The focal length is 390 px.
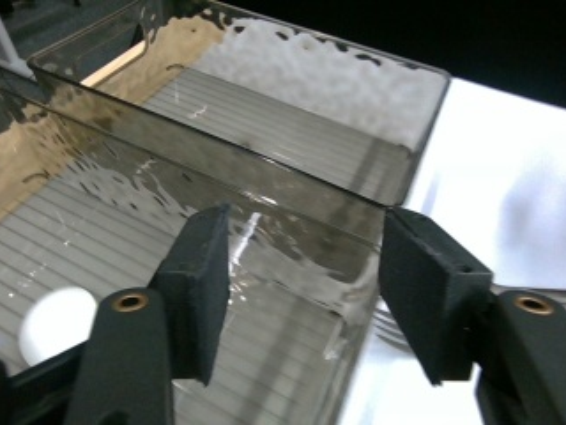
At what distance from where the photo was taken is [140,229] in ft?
0.868

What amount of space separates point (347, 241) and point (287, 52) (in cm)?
21.0

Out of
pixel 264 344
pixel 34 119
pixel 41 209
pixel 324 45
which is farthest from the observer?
pixel 324 45

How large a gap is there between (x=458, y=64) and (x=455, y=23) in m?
0.055

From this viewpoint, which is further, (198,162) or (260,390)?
(198,162)

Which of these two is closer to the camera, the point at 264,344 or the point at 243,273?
the point at 264,344

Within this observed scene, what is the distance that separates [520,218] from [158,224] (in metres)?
0.276

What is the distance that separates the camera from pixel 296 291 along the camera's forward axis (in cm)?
24.6

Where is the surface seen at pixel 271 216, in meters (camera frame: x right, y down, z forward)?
(-0.006, 0.002, 0.205)

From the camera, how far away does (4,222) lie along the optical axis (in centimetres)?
25.8

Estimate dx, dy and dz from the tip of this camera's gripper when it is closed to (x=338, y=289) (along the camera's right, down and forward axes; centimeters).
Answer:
(2.5, 3.7, 10.7)

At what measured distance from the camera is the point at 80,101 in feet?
0.823

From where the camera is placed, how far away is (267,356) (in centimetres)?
21.9

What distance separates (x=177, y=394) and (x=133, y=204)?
0.128 m

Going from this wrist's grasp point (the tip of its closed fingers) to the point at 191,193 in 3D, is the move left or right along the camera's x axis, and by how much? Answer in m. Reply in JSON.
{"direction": "left", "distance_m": 0.059}

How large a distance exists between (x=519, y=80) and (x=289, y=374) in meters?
0.503

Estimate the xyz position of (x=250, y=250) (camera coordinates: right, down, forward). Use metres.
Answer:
(-0.021, 0.024, 0.241)

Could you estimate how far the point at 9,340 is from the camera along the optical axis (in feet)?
0.690

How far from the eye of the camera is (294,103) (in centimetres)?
36.4

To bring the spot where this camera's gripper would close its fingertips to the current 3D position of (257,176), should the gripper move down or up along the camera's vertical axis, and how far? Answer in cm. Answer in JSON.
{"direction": "up", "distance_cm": 2.8}

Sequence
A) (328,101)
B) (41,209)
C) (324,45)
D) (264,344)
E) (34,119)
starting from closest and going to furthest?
(264,344) → (34,119) → (41,209) → (324,45) → (328,101)

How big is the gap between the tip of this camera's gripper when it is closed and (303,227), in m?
0.084

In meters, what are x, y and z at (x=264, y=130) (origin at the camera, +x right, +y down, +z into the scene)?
(-0.017, -0.073, 0.341)

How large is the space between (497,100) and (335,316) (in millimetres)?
309

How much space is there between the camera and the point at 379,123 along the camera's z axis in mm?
338

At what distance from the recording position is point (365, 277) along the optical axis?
0.650ft
